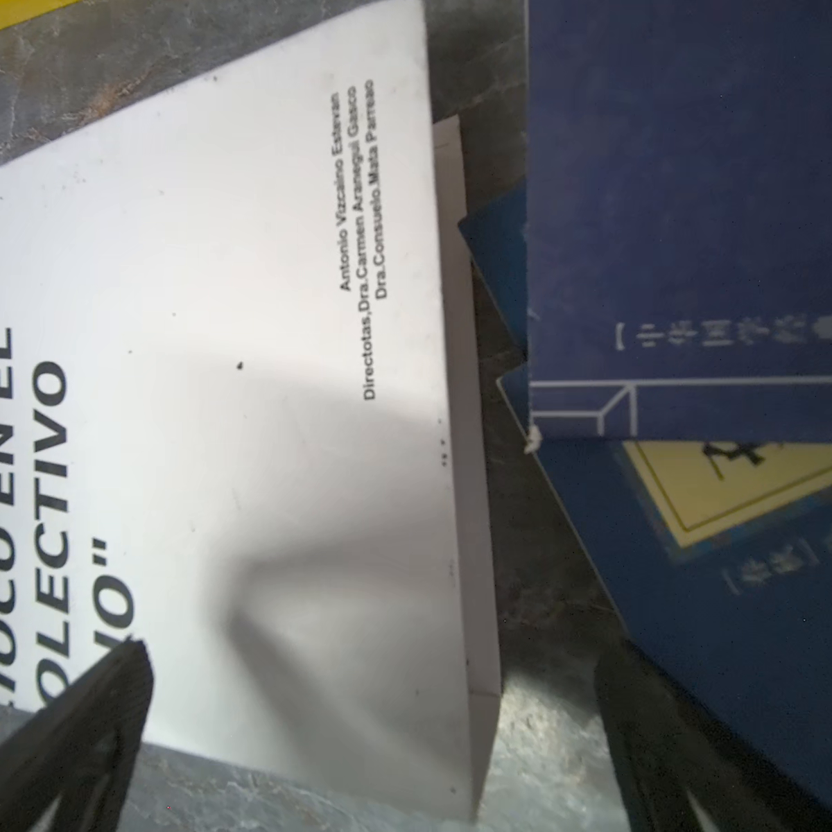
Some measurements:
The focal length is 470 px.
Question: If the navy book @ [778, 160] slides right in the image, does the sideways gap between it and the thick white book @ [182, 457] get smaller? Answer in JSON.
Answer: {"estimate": "no"}

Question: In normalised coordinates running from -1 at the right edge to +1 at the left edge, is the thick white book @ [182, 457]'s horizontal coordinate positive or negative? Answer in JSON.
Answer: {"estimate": "positive"}

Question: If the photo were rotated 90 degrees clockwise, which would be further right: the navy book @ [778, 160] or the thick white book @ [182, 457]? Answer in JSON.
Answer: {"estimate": "the navy book"}

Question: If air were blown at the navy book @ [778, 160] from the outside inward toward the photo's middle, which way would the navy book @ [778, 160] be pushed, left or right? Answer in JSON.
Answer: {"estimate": "left"}

